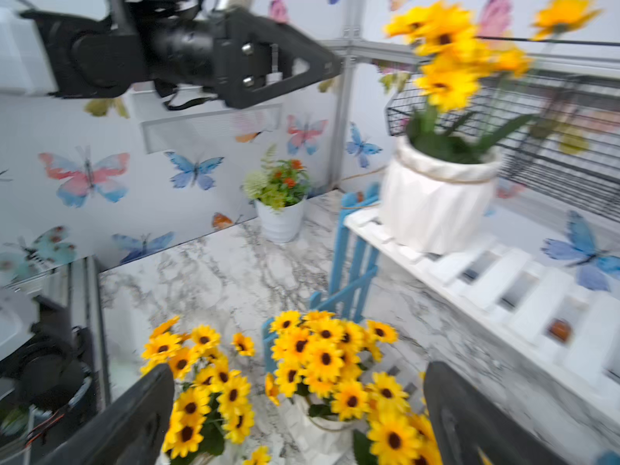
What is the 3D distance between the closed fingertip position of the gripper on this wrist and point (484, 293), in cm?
18.7

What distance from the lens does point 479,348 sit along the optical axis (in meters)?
0.494

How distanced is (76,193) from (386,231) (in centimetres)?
60.9

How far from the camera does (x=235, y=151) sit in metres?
0.684

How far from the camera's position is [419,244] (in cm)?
24.3

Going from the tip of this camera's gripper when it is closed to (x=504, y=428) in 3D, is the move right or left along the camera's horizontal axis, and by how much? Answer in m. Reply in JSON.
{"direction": "right", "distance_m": 0.054}

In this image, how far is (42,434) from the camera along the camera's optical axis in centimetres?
31.6

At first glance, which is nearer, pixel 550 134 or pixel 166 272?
pixel 550 134

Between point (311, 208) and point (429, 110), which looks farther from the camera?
point (311, 208)

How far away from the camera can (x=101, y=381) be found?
15.20 inches

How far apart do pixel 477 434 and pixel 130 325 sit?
0.553 metres

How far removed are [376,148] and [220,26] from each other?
633mm

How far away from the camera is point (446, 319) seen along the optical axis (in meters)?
0.534

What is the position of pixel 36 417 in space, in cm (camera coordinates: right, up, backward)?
(-36.8, -23.1, -32.6)

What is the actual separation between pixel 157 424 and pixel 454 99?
21.7 centimetres

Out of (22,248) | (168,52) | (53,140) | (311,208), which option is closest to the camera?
(168,52)

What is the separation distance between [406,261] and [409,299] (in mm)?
356

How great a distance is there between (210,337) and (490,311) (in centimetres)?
27.5

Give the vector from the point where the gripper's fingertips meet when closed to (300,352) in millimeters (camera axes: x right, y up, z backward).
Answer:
(-5, -67, -178)

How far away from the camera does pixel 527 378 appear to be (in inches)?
18.17

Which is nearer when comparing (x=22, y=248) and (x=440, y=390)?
(x=440, y=390)

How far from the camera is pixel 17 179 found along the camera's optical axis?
0.438m

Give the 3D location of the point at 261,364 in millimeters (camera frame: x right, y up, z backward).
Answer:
(-82, -206, -434)

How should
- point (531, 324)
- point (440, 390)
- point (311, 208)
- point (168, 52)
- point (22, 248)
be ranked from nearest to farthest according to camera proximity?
point (440, 390) → point (531, 324) → point (168, 52) → point (22, 248) → point (311, 208)

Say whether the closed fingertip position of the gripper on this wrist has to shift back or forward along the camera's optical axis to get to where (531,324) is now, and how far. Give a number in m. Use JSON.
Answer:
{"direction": "forward", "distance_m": 0.100}

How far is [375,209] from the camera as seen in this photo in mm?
293

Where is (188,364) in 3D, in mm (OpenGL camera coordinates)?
(-129, -129, -267)
